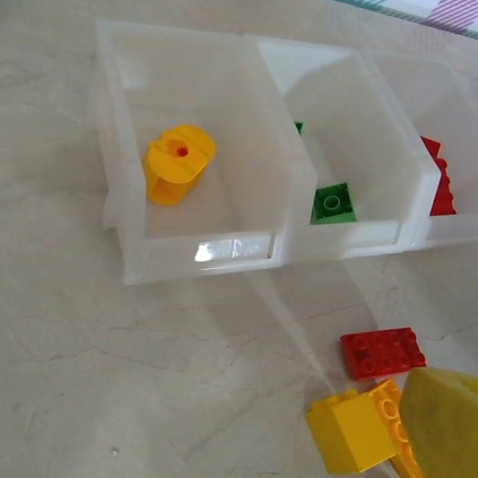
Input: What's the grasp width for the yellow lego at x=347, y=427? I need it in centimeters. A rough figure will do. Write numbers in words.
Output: Four centimetres
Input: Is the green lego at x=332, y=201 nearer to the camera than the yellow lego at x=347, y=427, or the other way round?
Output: The yellow lego
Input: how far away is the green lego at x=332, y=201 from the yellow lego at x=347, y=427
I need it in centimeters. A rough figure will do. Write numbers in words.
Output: Eighteen centimetres
